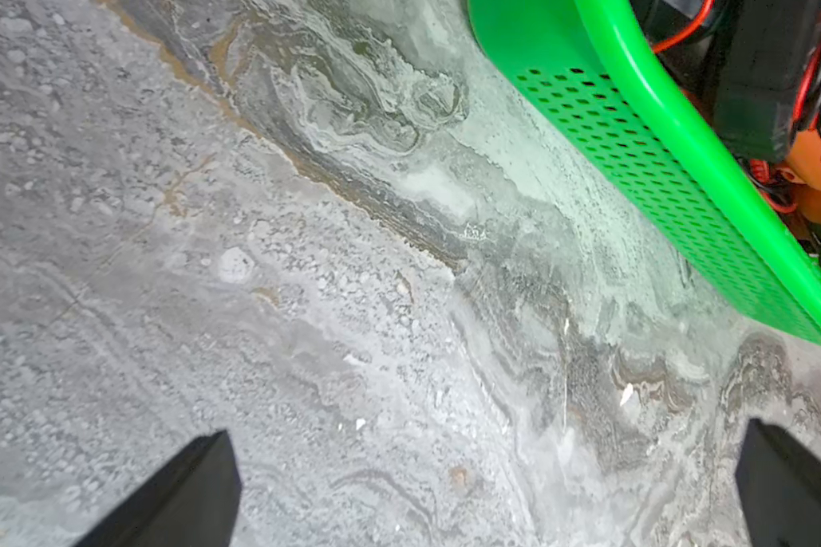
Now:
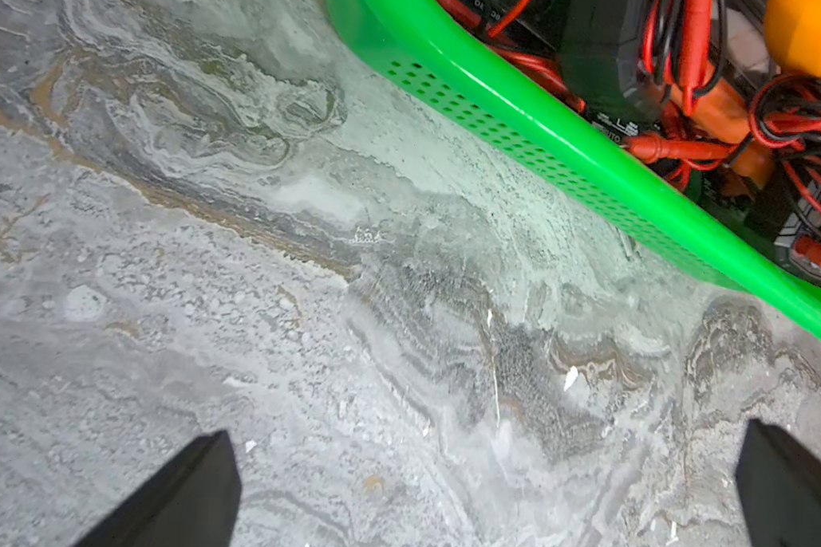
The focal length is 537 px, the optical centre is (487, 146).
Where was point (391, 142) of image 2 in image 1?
[502, 143]
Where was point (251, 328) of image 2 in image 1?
[371, 309]
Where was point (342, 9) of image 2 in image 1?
[490, 11]
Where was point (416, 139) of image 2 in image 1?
[524, 143]
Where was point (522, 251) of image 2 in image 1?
[598, 266]
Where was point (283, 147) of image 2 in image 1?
[413, 136]
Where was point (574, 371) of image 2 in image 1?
[630, 388]
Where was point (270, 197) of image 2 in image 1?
[398, 183]
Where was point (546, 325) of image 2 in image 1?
[612, 341]
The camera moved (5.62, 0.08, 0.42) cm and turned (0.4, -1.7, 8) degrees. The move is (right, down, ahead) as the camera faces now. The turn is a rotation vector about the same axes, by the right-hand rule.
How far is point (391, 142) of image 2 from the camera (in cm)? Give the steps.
In image 1: (502, 143)
Lens distortion: small
Corrected for the turn = (502, 143) rotated by (-0.4, 1.7, -8) degrees = (518, 144)
Shift in x = 518 − 391 = 127 px
Pixels from centre = 518 − 487 = 31 px
Depth = (focal length × move right − pixels from centre × move ahead) ÷ shift = (537 × 5.62 − 31 × 0.42) ÷ 127 = (3017.94 − 13.02) ÷ 127 = 3004.92 ÷ 127 = 23.7 cm
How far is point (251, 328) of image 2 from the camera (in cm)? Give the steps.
In image 1: (371, 309)
Lens distortion: small, but non-square pixels can throw off triangulation
Depth ≈ 19.2 cm
